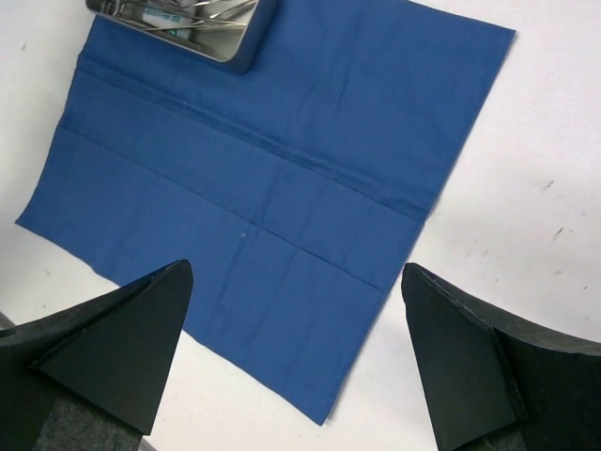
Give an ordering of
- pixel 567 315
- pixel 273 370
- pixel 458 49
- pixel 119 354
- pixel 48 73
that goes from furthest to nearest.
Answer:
1. pixel 48 73
2. pixel 273 370
3. pixel 458 49
4. pixel 567 315
5. pixel 119 354

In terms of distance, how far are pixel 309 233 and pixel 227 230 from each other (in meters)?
0.08

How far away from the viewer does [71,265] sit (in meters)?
0.42

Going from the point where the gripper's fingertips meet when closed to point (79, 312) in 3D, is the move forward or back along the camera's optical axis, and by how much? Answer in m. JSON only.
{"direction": "back", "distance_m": 0.058}

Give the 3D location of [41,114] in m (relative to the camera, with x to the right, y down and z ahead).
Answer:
(-0.321, -0.132, 0.440)

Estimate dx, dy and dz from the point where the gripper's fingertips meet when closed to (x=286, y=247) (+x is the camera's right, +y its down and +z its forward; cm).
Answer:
(-1.4, 0.3, 18.9)

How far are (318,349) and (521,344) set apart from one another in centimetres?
27.5

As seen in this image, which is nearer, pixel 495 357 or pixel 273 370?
pixel 495 357

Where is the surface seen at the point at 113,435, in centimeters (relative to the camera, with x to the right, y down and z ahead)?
(-4.9, 5.3, 9.2)

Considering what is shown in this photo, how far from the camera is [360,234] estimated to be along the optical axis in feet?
1.04

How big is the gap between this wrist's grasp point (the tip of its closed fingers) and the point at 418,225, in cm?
18.2

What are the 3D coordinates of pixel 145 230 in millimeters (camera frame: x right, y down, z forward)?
(-172, 7, 388)

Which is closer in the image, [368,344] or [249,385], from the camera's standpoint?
[368,344]

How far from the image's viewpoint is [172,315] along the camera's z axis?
130mm

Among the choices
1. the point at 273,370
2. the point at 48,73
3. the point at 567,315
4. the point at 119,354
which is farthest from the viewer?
the point at 48,73

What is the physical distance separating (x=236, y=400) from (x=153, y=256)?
0.547 feet

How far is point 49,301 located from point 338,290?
0.35 meters

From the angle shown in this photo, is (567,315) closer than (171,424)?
Yes

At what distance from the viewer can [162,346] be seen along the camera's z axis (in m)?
0.12

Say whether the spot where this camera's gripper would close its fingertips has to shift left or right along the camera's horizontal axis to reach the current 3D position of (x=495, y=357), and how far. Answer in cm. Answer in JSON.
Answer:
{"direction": "right", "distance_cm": 4.3}

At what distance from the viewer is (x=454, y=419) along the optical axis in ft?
0.31

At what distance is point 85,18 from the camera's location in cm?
42.0

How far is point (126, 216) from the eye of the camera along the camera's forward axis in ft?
1.30

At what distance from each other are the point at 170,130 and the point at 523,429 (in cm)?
38.7

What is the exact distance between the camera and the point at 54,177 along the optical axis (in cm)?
43.0

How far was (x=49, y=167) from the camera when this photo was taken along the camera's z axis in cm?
43.3

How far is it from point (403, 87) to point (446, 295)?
0.25 meters
